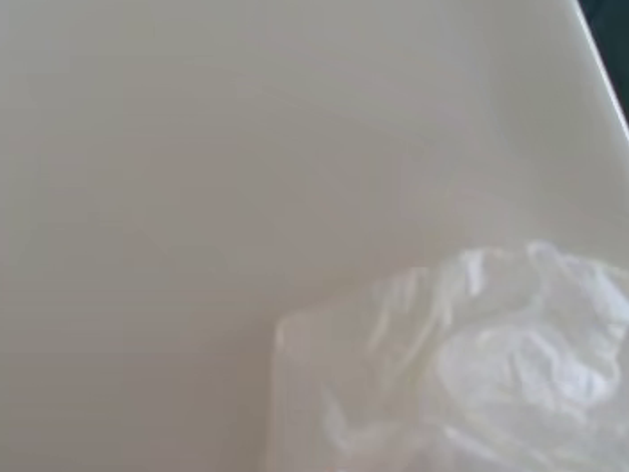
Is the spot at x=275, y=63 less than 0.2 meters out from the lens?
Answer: Yes.
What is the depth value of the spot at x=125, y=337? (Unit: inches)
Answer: I'd say 6.5 inches.
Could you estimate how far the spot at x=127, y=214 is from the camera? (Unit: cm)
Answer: The spot at x=127, y=214 sits about 16.6 centimeters away.
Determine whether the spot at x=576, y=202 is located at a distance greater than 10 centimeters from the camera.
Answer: Yes.
